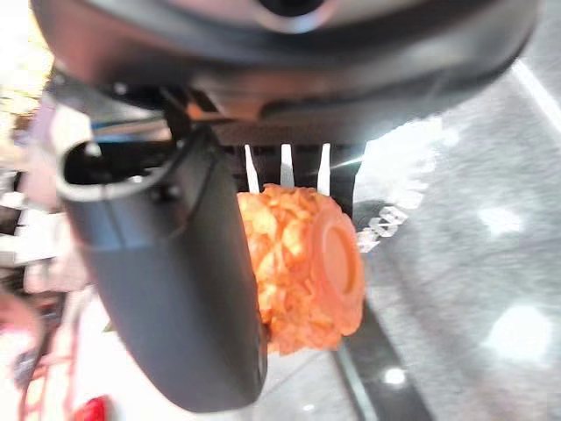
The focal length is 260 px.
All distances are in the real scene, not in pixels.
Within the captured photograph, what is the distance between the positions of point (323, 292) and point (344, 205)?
0.053 metres

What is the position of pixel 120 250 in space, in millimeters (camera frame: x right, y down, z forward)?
(-24, 5, 41)

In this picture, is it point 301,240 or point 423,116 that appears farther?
point 301,240

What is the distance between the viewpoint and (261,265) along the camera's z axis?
0.322ft

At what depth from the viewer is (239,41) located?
4.2cm

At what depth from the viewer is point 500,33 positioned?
0.045m

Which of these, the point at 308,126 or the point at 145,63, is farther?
the point at 308,126

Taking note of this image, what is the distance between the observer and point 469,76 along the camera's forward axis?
50mm

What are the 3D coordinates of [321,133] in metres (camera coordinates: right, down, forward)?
(0.011, -0.022, 0.069)

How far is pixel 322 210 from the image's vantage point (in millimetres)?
108

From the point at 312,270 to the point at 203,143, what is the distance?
0.065 m

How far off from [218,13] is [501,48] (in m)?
0.051

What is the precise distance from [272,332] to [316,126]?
71mm

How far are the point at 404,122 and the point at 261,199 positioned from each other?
0.209ft

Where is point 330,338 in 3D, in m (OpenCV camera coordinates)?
(0.021, 0.047, 0.105)

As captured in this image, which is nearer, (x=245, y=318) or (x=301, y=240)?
(x=245, y=318)

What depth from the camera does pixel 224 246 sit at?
0.180 ft

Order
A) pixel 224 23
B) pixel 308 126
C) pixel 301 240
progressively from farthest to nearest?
pixel 301 240 > pixel 308 126 > pixel 224 23

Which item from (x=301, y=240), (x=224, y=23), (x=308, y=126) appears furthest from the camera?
(x=301, y=240)

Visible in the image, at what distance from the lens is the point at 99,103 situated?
46 millimetres

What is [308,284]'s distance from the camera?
0.324 feet

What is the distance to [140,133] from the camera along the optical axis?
0.048 m
